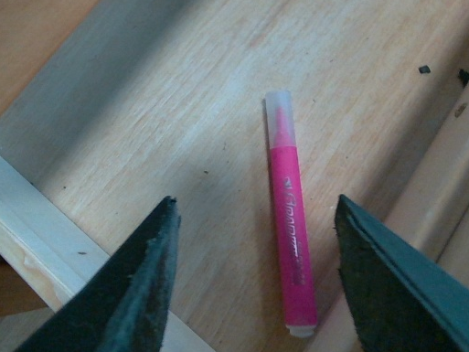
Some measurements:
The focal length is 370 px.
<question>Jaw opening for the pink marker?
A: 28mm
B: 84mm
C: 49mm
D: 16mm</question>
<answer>D</answer>
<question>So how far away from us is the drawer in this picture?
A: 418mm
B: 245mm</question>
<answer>B</answer>
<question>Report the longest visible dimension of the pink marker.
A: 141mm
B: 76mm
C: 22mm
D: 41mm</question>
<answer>A</answer>
